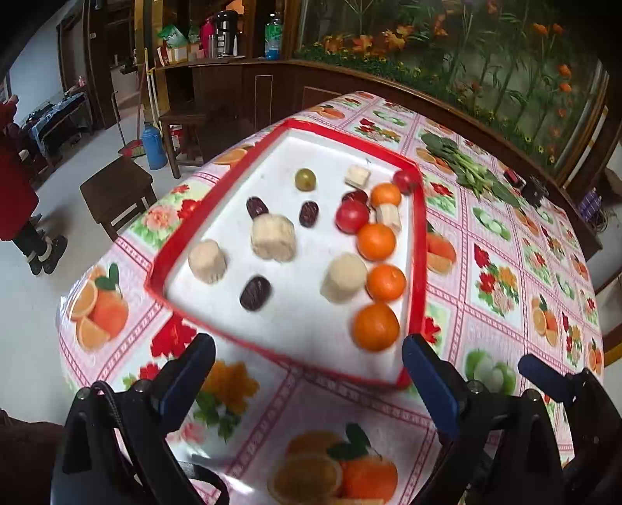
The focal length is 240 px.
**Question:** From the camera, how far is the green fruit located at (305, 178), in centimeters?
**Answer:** 24.1cm

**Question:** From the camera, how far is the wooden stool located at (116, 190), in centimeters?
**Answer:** 61.3cm

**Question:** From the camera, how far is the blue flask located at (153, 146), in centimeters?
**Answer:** 126.5cm

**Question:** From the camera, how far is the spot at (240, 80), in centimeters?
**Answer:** 100.1cm

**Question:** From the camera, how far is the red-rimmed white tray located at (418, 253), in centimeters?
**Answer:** 21.1cm

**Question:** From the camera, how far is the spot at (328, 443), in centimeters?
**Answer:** 12.8cm

